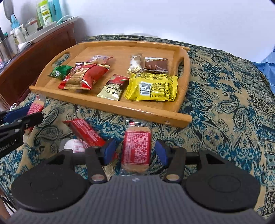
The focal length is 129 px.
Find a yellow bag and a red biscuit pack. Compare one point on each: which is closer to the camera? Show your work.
Yellow bag: at (152, 87), depth ≈ 20.0 cm
Red biscuit pack: at (136, 149), depth ≈ 14.4 cm
Compare the depths: 14.4 < 20.0
Closer: red biscuit pack
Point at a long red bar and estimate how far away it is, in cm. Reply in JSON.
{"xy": [85, 133], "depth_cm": 16.6}
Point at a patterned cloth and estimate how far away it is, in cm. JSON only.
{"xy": [223, 96], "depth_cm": 22.1}
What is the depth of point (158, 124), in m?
0.193
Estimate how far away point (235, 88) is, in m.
0.237
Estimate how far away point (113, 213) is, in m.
0.035
